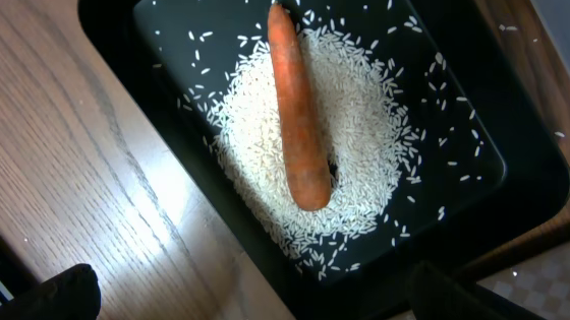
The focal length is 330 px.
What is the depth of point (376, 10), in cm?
21.3
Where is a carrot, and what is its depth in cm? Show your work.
Pixel: (303, 151)
Edge pixels: (283, 8), (313, 209)
Apparent size = √((313 − 283)² + (209 − 8)²) = 203 px
Actual size ≈ 12.9 cm
Distance = focal length × actual size ÷ apparent size = 330 × 12.9 ÷ 203 = 21.0 cm
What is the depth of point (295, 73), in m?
0.207
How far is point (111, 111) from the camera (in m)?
0.244
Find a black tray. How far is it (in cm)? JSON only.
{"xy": [525, 183], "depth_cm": 21.6}
